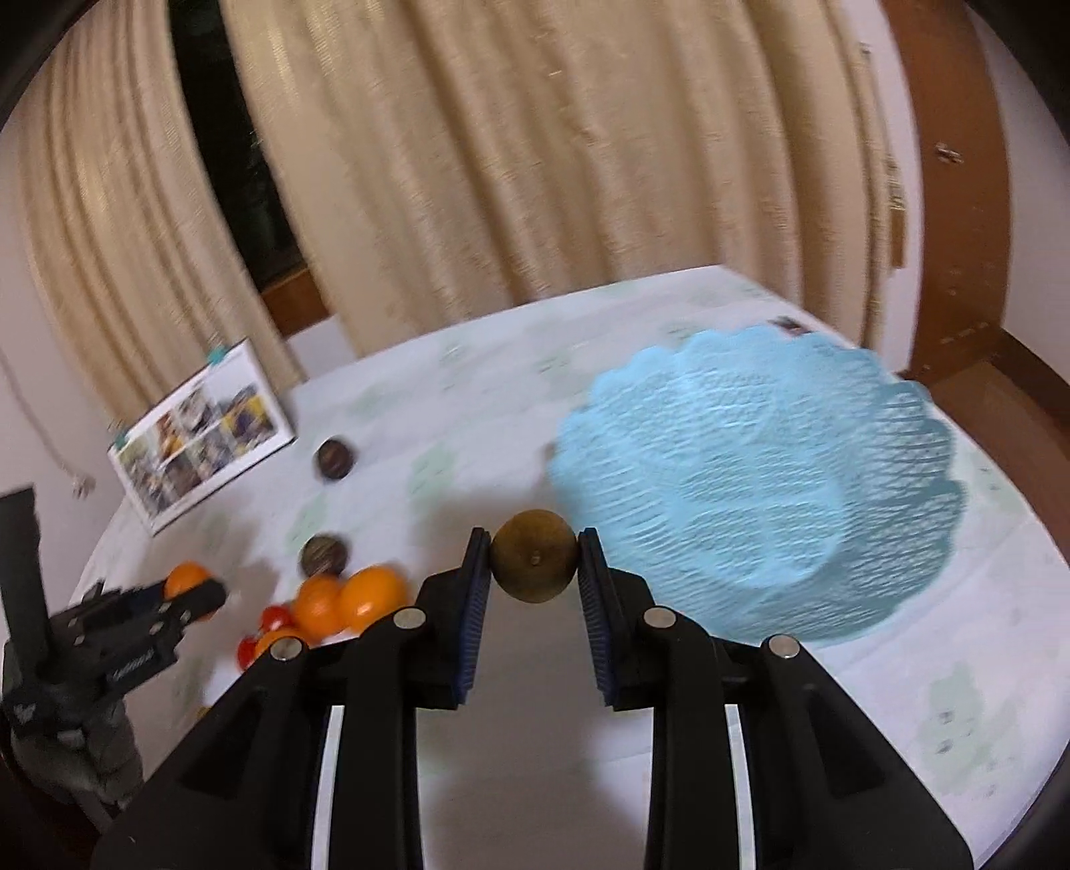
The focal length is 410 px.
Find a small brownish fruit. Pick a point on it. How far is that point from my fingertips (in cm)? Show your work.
Where the fingertips would meet: at (534, 552), depth: about 12.9 cm
Small brownish fruit: at (533, 551), depth: about 10.9 cm
Forward = object depth - fingertip depth = 10.9 - 12.9 = -2.0 cm
Right of the fingertips: about -0.1 cm
Down from the fingertips: about -0.6 cm
Total distance = sqrt(forward^2 + right^2 + down^2) = sqrt((-2.0)^2 + (-0.1)^2 + (-0.6)^2) = 2.1 cm
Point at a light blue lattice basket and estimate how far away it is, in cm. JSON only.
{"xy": [767, 475], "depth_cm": 21.2}
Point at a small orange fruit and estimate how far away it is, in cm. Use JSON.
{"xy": [376, 590], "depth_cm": 19.7}
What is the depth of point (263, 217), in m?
1.292
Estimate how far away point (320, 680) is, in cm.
6.2
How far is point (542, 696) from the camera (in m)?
0.159
